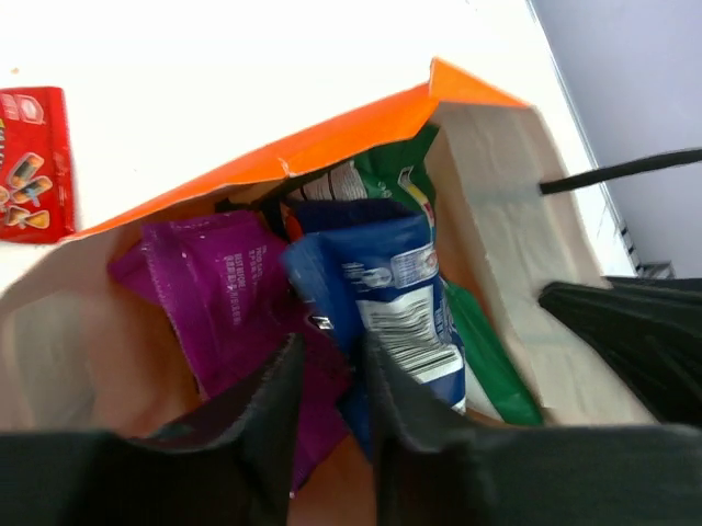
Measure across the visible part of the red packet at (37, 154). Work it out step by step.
Physical size ≈ 11.0 cm
Opposite edges: (37, 88), (37, 242)
Size in the image = 242 − 88 = 154 px
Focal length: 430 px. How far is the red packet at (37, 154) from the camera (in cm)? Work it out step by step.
Depth = focal length × physical size / size in the image = 430 × 11.0 / 154 = 30.7 cm
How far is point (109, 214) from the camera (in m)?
0.32
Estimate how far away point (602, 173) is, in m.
0.13
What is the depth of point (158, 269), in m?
0.15
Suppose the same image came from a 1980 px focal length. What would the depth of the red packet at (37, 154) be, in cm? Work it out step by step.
Depth = focal length × physical size / size in the image = 1980 × 11.0 / 154 = 141.4 cm
